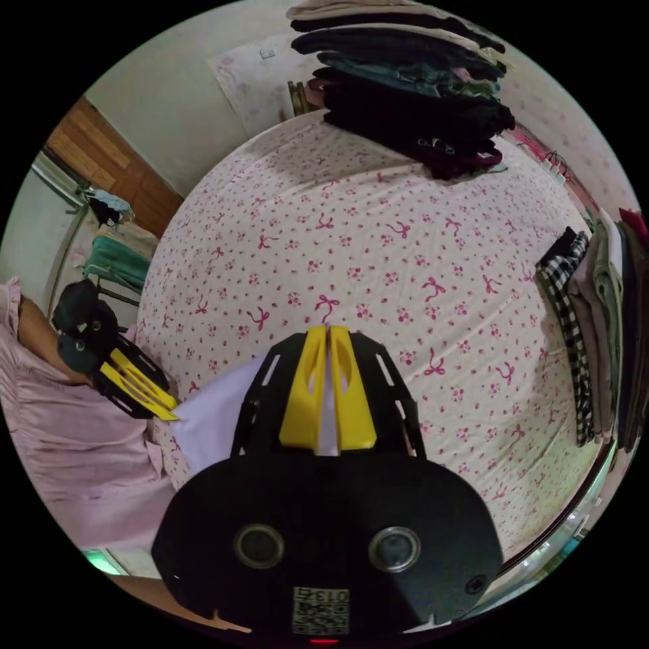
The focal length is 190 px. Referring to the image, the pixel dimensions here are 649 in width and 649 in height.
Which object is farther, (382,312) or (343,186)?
(343,186)

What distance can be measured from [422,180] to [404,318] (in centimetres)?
31.7

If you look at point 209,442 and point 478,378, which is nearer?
point 478,378

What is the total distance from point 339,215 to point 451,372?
31.7 centimetres

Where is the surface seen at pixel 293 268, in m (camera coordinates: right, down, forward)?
(-0.052, -0.100, 0.296)

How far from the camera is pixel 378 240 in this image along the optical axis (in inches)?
11.11

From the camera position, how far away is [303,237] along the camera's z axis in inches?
12.04

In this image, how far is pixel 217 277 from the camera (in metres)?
0.322

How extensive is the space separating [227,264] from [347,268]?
8.95 inches

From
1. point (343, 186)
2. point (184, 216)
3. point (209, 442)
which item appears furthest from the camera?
point (184, 216)

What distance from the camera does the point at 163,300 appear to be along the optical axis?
1.128 feet

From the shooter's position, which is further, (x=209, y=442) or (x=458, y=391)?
(x=209, y=442)

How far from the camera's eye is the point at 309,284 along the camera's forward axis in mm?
286

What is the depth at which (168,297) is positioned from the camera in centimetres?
34.2

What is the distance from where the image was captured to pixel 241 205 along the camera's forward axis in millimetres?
354

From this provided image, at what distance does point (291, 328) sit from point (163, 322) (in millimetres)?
313

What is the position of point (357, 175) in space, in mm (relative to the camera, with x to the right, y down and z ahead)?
(69, -327, 319)

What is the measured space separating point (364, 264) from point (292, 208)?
0.191 meters

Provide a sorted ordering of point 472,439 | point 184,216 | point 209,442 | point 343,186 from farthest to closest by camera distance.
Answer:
point 184,216, point 343,186, point 209,442, point 472,439

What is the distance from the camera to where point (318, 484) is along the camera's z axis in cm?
4.3

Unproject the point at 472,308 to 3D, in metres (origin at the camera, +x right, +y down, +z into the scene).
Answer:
(0.227, -0.033, 0.237)

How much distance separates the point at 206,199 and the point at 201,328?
388 mm

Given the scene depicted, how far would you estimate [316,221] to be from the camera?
0.309 metres
